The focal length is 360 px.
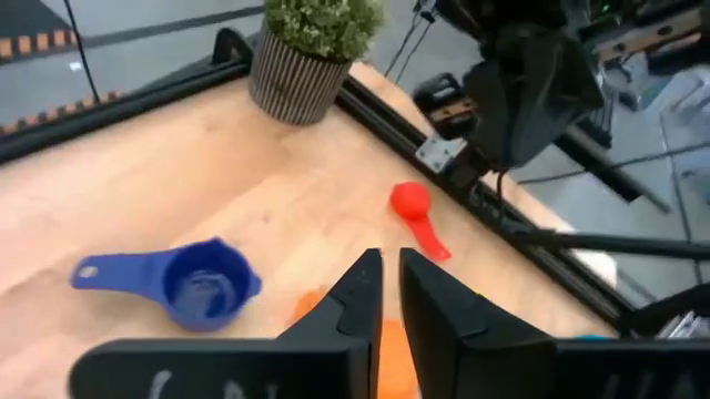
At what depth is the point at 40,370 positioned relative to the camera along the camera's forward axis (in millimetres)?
266

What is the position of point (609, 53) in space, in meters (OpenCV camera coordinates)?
(0.147, -0.087, 0.208)

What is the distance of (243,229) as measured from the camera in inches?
15.91

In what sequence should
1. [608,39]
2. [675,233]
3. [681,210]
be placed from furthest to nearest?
[681,210]
[675,233]
[608,39]

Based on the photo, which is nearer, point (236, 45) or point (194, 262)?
point (194, 262)

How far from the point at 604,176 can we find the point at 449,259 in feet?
1.880

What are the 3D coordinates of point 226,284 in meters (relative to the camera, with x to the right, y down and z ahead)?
(-0.128, 0.079, 0.349)

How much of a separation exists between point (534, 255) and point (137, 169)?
575 mm

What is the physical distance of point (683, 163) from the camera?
3.687 metres

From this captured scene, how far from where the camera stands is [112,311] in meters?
0.306

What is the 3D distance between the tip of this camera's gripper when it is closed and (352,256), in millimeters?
341

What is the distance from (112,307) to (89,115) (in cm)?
21.5

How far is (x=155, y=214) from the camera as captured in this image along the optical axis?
1.218ft

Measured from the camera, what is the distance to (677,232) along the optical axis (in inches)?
108.32

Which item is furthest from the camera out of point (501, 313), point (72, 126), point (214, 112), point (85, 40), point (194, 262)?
point (85, 40)

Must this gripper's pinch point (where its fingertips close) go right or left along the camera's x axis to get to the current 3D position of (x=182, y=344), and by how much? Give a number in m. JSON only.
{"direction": "left", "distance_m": 0.027}

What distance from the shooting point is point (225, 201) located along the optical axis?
41.7 cm

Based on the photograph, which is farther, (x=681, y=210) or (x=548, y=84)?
(x=681, y=210)

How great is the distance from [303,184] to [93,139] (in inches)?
9.45

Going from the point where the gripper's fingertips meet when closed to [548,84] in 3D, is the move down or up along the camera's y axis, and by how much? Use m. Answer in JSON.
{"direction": "up", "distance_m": 0.090}

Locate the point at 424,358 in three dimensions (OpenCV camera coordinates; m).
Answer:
(0.015, 0.035, 0.080)

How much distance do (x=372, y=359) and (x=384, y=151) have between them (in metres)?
0.553

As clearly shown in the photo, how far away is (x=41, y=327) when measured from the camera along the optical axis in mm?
280

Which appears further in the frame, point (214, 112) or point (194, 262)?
point (214, 112)

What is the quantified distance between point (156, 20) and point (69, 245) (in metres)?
1.997

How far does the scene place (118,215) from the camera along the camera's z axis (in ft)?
1.164

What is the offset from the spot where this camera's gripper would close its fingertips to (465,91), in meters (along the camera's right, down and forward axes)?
(0.067, -0.099, 0.147)
